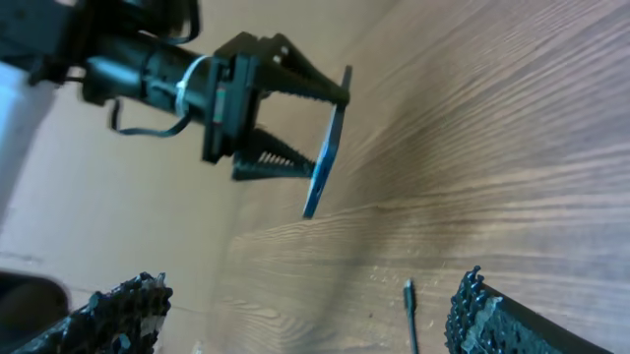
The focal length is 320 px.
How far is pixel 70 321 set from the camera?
0.06 metres

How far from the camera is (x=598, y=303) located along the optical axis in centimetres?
19.5

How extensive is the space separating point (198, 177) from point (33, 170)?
0.40m

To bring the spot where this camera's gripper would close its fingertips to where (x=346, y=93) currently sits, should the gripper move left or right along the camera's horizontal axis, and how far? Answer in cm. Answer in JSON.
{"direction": "right", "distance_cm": 2.7}

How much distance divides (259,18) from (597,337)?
70.3 centimetres

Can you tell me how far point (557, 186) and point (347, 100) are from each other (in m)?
0.17

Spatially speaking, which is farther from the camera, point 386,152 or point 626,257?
point 386,152

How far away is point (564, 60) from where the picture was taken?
0.863ft

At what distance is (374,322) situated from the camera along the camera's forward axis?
1.152 feet

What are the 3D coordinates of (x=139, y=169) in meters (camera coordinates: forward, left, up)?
(0.928, 0.504, 0.017)

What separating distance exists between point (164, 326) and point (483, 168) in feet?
2.98

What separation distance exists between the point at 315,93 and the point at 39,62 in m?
0.19

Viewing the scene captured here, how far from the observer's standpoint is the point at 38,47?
21.3 centimetres

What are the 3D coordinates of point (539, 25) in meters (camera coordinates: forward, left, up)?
(0.295, -0.213, 0.140)

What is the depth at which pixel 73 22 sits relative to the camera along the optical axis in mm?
221

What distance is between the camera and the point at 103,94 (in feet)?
0.86

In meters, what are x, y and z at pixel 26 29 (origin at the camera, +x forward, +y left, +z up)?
(0.209, 0.189, 0.097)

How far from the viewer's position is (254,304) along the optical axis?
25.80 inches

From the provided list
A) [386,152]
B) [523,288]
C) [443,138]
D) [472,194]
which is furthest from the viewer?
[386,152]

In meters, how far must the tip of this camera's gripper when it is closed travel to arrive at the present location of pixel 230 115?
0.18

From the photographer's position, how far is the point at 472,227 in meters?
0.29

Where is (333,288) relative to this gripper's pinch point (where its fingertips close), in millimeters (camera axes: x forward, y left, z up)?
(343, -29, -121)

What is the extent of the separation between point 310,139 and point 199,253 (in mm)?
537

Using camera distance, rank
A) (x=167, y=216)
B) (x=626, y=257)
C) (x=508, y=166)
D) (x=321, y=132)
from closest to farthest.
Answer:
(x=626, y=257), (x=508, y=166), (x=321, y=132), (x=167, y=216)

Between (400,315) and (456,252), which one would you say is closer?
(456,252)

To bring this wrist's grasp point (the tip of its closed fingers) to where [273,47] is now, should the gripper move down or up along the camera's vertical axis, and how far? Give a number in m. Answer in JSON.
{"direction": "up", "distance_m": 0.129}

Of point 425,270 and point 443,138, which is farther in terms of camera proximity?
point 443,138
